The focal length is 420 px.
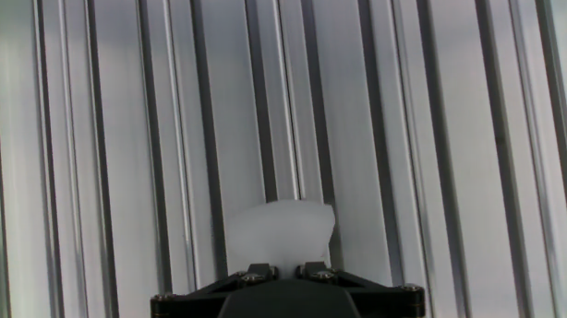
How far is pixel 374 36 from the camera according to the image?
0.29 meters

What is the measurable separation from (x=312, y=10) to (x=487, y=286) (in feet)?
0.73

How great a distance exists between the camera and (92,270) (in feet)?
0.98

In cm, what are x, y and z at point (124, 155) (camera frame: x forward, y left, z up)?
(30.4, 11.5, 0.3)

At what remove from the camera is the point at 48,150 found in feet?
1.02

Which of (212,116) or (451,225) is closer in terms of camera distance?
(451,225)

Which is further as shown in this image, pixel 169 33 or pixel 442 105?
pixel 169 33

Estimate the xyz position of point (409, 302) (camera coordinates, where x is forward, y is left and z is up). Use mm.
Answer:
(129, -39, -45)

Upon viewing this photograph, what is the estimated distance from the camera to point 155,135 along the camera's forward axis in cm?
30.3

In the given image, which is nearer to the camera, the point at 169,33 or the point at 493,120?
the point at 493,120

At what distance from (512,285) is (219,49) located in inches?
10.15

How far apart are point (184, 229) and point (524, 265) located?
9.12 inches

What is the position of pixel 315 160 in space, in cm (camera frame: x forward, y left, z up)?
(29.1, -2.2, -0.1)

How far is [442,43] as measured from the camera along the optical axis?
0.29 metres

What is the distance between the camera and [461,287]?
27.6 centimetres

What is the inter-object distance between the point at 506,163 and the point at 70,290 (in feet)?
1.04

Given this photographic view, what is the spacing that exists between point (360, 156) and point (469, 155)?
0.07 metres

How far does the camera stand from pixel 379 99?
291mm

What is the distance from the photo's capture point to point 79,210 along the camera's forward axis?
0.998ft

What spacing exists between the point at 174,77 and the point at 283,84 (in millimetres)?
79

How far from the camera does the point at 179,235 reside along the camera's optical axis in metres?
0.30
